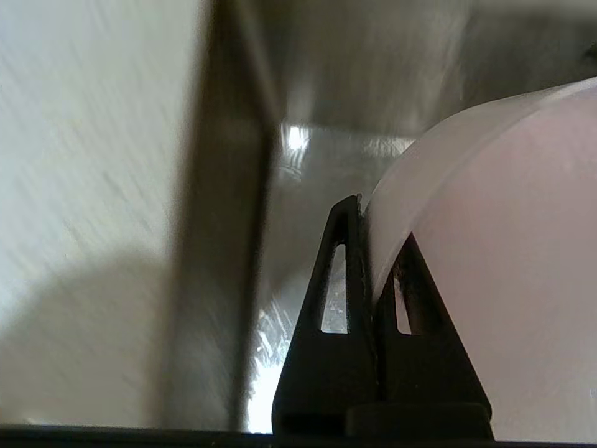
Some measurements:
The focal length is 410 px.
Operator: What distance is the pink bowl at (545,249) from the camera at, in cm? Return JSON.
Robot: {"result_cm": 15.2}
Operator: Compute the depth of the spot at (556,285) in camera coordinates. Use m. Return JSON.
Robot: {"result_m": 0.155}
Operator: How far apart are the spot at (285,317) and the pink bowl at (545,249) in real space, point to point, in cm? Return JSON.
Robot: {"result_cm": 29.4}
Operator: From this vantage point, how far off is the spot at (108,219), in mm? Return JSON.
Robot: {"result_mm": 206}
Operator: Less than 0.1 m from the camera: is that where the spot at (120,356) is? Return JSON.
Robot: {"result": false}
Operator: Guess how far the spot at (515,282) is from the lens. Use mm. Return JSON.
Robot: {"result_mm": 155}
